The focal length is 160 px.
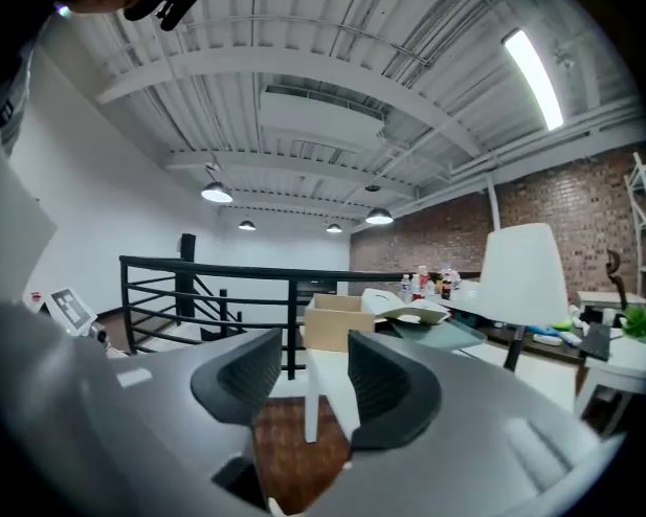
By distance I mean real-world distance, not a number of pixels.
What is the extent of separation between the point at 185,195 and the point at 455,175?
5.524 m

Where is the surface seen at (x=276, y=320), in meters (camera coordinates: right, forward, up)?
(-1.640, 5.407, -2.253)

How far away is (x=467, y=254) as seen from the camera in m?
2.191

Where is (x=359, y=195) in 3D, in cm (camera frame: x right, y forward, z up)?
(98.7, 399.7, 168.7)

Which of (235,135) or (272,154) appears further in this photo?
(272,154)

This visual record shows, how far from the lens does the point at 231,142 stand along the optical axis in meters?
2.036

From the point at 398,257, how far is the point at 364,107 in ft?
11.289

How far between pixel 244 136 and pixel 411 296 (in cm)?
302.7

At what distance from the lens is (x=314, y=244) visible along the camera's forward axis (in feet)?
19.236

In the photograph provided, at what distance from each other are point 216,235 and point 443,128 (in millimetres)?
6375

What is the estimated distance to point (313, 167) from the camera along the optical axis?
2.624 meters

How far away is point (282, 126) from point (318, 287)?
213.61 inches

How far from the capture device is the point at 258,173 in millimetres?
3049

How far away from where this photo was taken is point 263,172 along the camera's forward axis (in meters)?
3.021

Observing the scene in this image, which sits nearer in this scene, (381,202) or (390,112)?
(390,112)

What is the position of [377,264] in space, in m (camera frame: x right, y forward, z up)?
(1.679, 4.772, -0.187)

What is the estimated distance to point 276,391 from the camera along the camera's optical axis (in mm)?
975

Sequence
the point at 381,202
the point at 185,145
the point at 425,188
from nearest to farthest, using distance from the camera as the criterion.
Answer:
the point at 185,145 → the point at 425,188 → the point at 381,202

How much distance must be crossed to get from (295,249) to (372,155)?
404.0 centimetres

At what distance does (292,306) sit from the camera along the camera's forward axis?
107.7cm

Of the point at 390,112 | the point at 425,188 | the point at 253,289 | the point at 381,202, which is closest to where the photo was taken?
the point at 390,112

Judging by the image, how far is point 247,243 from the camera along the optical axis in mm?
5196

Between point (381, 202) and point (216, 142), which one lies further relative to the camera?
point (381, 202)
